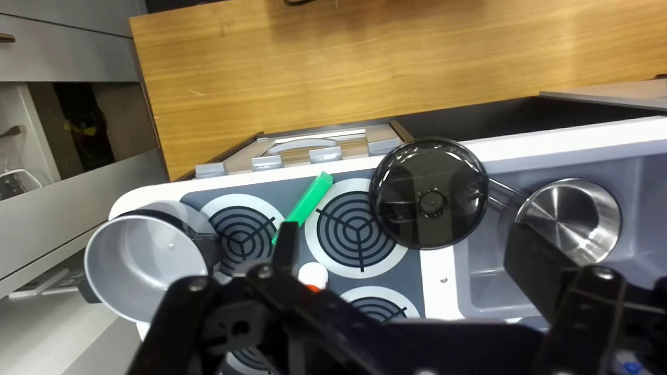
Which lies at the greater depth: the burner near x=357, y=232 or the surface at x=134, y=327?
The surface at x=134, y=327, it's more distant.
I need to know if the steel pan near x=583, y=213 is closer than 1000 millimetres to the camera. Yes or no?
yes
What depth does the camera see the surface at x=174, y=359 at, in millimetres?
That's 82 millimetres.
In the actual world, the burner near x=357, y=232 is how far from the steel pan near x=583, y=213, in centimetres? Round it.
Looks like 28 centimetres.
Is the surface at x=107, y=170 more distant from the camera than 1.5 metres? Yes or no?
no
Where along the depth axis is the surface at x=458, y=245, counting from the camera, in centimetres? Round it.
Estimated at 42 centimetres.
